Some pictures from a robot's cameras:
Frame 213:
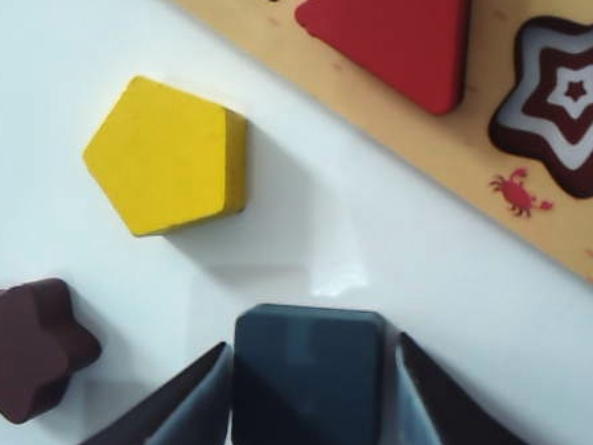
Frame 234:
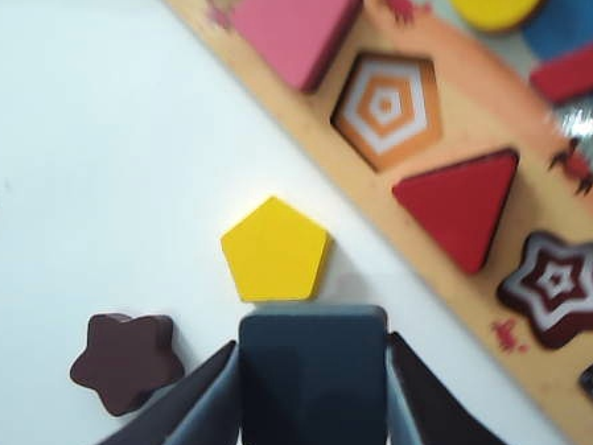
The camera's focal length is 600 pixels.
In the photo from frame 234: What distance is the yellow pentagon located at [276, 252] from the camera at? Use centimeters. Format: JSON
{"value_cm": 19.0}
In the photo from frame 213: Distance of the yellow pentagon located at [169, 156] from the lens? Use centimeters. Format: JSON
{"value_cm": 13.4}
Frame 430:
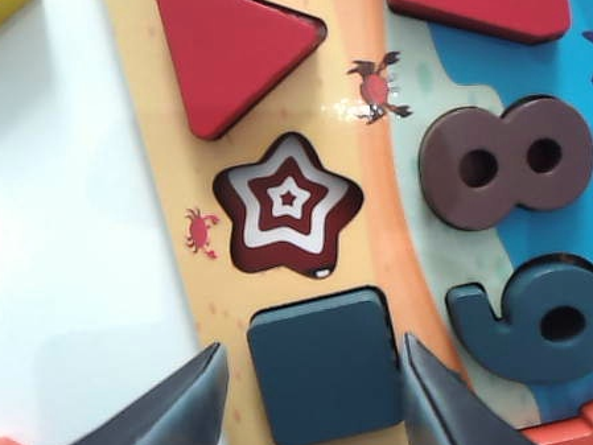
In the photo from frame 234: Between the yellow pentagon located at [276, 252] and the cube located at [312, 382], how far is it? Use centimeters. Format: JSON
{"value_cm": 8.1}
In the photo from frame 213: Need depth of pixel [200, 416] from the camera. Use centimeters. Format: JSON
{"value_cm": 9.3}
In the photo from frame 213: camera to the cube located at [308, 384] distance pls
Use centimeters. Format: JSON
{"value_cm": 11.4}
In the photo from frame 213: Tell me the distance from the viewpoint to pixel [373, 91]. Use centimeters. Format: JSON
{"value_cm": 12.3}
